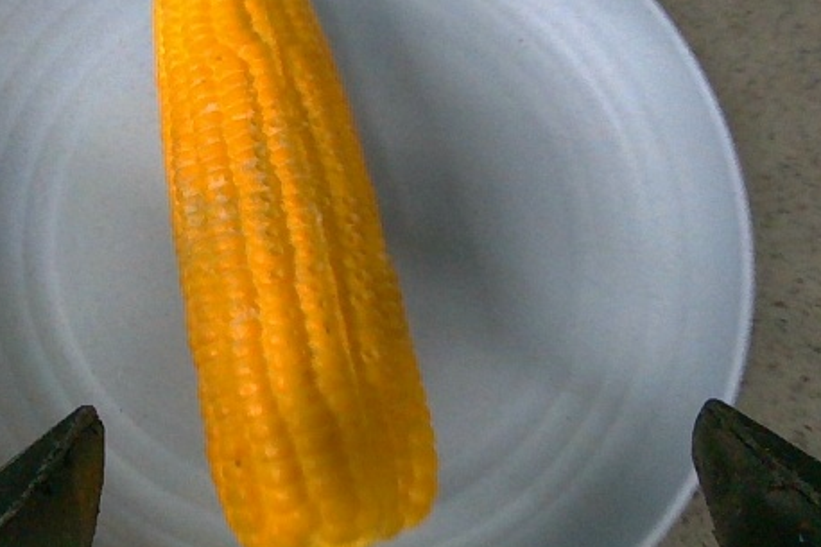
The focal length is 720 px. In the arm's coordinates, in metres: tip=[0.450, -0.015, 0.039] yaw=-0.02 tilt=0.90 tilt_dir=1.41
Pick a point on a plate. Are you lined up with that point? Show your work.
Plate: pixel (554, 165)
Going straight down, the gripper lands at: (337, 455)
Error right in the image ~ 0.071 m
Error up in the image ~ 0.088 m
Image right, in the arm's axes = (cos(yaw), sin(yaw)) = (cos(-0.02), sin(-0.02)) = (1.000, -0.020)
Image up, in the arm's axes = (-sin(yaw), cos(yaw)) = (0.020, 1.000)
Move = error right * image right + error up * image up = 0.071 * (1.000, -0.020) + 0.088 * (0.020, 1.000) = (0.073, 0.087) m
New position = tip + move = (0.450, -0.015) + (0.073, 0.087) = (0.523, 0.072) m
Distance to move = sqrt(0.073**2 + 0.087**2) = 0.114 m
Lined up (within 0.02 m)? 0.114 >= 0.02, so no
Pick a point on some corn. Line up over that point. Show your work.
Corn: pixel (311, 393)
Going straight down, the gripper lands at: (337, 455)
Error right in the image ~ -0.005 m
Error up in the image ~ 0.011 m
Image right, in the arm's axes = (cos(yaw), sin(yaw)) = (cos(-0.02), sin(-0.02)) = (1.000, -0.020)
Image up, in the arm's axes = (-sin(yaw), cos(yaw)) = (0.020, 1.000)
Move = error right * image right + error up * image up = -0.005 * (1.000, -0.020) + 0.011 * (0.020, 1.000) = (-0.005, 0.011) m
New position = tip + move = (0.450, -0.015) + (-0.005, 0.011) = (0.445, -0.004) m
Distance to move = sqrt((-0.005)**2 + 0.011**2) = 0.012 m
Lined up before moving (within 0.02 m)? 0.012 < 0.02, so yes
